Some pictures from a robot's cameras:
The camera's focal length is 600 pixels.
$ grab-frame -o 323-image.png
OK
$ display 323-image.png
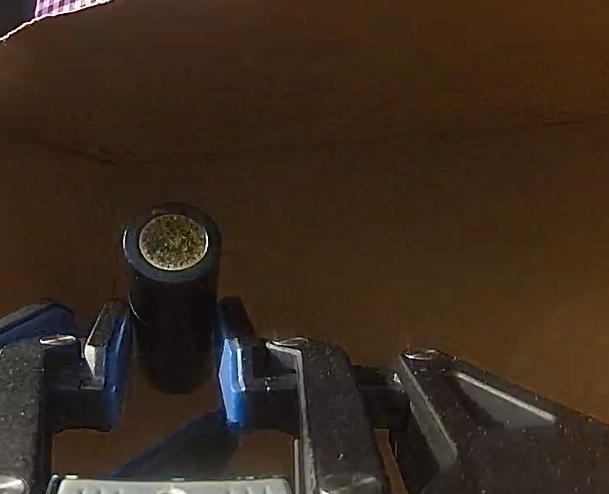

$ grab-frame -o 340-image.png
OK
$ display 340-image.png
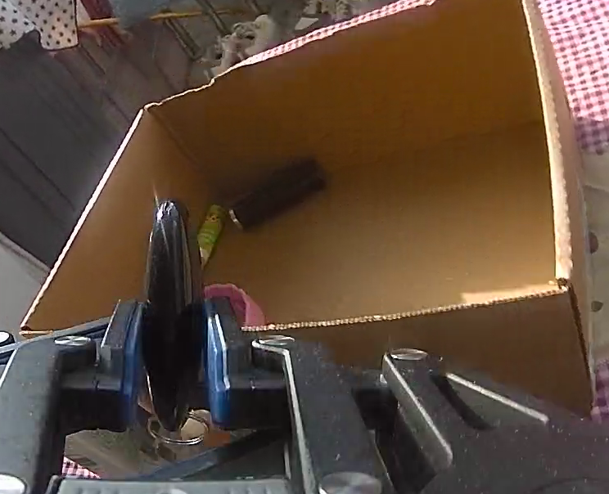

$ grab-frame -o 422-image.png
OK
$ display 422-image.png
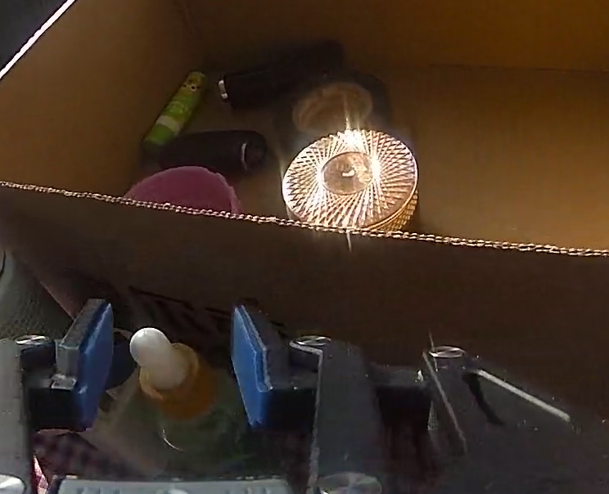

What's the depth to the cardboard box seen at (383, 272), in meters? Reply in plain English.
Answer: That's 0.148 m.
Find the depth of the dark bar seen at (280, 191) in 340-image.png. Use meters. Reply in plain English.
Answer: It's about 0.432 m away.
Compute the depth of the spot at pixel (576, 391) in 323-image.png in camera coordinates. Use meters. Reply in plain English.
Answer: Close to 0.159 m.
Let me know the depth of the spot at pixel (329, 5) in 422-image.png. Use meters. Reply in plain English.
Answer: The spot at pixel (329, 5) in 422-image.png sits about 0.316 m away.
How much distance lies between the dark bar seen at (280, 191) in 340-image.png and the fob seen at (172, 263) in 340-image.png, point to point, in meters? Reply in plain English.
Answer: Estimated: 0.307 m.
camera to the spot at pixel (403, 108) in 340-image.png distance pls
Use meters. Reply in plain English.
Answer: Roughly 0.383 m.
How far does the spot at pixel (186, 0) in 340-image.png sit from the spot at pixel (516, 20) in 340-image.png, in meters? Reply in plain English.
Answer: Looks like 1.549 m.
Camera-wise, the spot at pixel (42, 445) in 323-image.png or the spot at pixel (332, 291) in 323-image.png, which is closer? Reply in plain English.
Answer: The spot at pixel (42, 445) in 323-image.png is nearer.
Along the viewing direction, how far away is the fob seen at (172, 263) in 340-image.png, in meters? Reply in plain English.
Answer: About 0.129 m.
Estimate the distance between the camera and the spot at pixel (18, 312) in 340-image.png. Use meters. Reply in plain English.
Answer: I'd say 1.065 m.
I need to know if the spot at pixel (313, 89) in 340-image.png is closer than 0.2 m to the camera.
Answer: Nope.
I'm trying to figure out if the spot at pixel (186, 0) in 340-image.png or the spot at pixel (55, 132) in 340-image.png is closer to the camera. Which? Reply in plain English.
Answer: The spot at pixel (55, 132) in 340-image.png, it seems.
